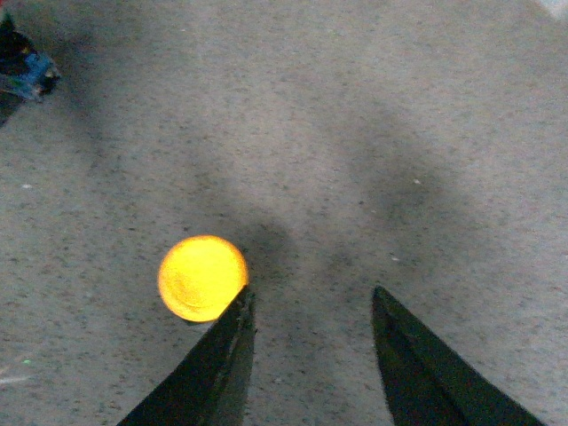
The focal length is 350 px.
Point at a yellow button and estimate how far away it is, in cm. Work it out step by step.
Pixel: (201, 275)
Edges: (171, 310), (229, 242)
Size in the image = sqrt((229 - 171)^2 + (310 - 242)^2) = 89 px
Real size: about 3.7 cm
Depth = focal length * real size / size in the image = 350 * 3.7 / 89 = 14.6 cm
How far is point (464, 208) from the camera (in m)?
0.249
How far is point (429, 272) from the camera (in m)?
0.227
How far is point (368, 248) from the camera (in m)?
0.230
